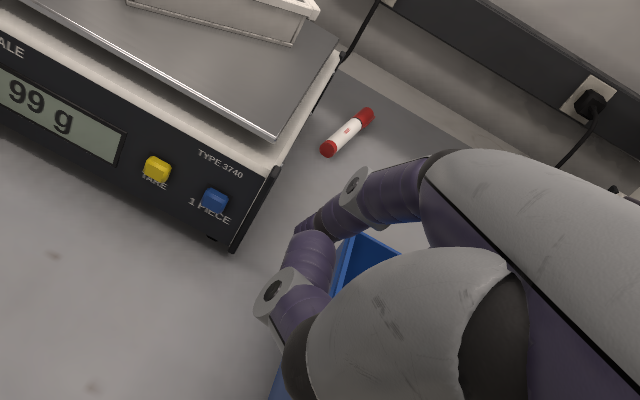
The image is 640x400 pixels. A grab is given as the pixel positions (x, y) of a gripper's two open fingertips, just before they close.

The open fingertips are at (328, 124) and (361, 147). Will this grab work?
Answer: Yes

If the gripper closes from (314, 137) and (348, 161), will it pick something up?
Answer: No

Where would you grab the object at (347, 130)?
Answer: [[335, 124], [360, 143]]

